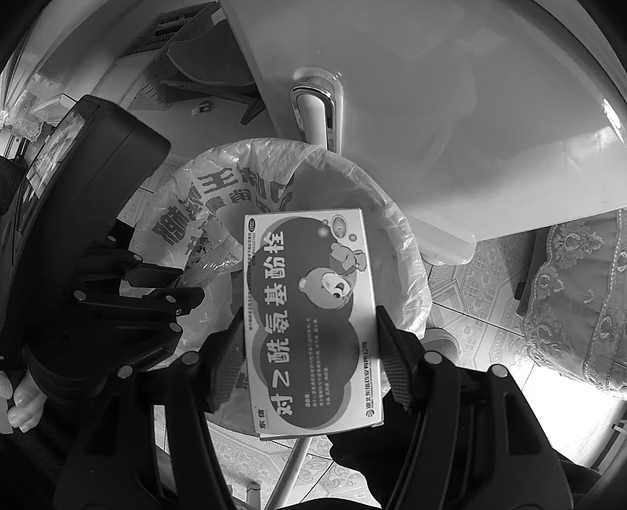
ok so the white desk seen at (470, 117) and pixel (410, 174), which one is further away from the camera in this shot Pixel (410, 174) is deeper.
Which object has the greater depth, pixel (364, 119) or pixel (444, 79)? Pixel (364, 119) is further away.
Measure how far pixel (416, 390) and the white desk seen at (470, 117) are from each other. I get 5.1 in.
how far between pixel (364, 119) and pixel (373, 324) 4.9 in or so.
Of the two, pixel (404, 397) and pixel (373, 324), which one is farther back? Pixel (373, 324) is more distant.
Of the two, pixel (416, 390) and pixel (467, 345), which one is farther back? Pixel (467, 345) is more distant.
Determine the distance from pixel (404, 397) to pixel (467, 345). Around 17.3 in, point to point.
